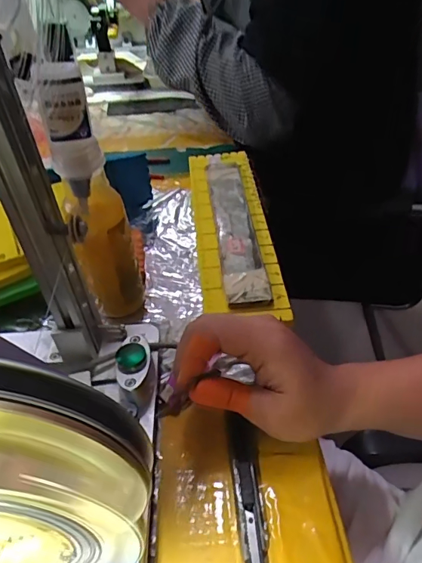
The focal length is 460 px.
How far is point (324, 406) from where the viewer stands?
31.6cm

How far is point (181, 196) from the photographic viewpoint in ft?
2.192

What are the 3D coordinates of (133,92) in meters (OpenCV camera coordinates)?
(-0.136, -0.333, 0.930)

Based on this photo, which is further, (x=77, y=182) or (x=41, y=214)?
(x=77, y=182)

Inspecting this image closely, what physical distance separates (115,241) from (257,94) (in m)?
0.399

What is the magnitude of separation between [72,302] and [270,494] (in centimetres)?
20.6

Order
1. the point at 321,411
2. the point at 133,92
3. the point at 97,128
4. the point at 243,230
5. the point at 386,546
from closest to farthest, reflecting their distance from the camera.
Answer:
the point at 321,411 < the point at 386,546 < the point at 243,230 < the point at 97,128 < the point at 133,92

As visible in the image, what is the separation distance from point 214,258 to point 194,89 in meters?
0.363

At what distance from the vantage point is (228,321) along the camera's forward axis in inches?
12.59

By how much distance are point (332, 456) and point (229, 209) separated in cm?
30.2

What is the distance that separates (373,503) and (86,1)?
3.130 feet

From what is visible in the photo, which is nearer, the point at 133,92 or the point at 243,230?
the point at 243,230

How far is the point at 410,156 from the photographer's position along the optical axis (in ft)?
3.385

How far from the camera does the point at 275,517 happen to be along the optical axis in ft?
0.953

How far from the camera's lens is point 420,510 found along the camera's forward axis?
385mm

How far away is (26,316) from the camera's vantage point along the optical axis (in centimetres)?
48.6

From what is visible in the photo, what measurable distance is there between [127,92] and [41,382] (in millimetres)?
859

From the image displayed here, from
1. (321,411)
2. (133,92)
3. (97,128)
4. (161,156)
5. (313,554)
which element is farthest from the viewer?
(133,92)

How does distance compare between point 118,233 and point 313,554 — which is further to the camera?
point 118,233

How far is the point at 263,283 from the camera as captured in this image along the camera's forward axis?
45.3 cm

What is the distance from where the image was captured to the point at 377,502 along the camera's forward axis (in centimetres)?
40.2

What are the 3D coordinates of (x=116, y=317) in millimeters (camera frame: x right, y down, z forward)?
(-96, 40, 483)

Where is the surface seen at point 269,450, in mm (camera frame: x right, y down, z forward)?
(46, 131, 339)
